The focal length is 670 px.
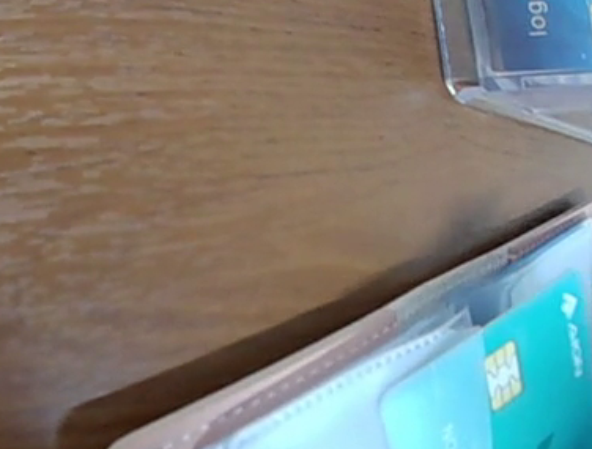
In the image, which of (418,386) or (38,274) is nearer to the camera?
(38,274)

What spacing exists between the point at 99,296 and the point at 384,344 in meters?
0.050

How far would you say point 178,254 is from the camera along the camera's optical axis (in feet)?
0.292

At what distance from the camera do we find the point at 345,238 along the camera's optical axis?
0.360 ft

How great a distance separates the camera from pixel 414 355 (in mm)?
111

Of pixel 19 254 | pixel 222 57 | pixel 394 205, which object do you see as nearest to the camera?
pixel 19 254

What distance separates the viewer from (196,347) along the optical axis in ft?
0.295

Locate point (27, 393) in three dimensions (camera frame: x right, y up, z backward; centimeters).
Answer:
(-3.2, -2.0, -7.4)

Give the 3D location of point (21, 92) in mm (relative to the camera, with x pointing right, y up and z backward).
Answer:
(-33, 17, -76)

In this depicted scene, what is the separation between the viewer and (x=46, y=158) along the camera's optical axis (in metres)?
0.077

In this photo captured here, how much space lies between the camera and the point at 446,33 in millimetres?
132

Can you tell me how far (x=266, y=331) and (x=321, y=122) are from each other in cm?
3.5

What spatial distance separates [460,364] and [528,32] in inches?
2.77

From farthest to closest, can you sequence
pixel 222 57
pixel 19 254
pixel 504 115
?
pixel 504 115
pixel 222 57
pixel 19 254

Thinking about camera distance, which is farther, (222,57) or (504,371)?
(504,371)

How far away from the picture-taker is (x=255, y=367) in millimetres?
96

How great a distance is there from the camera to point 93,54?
82 millimetres

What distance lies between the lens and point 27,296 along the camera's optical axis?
0.245 feet

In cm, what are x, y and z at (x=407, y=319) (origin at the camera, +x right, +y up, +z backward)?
(2.0, -1.6, -11.4)

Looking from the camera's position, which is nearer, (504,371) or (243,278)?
(243,278)

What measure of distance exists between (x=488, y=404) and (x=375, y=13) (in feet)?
0.247
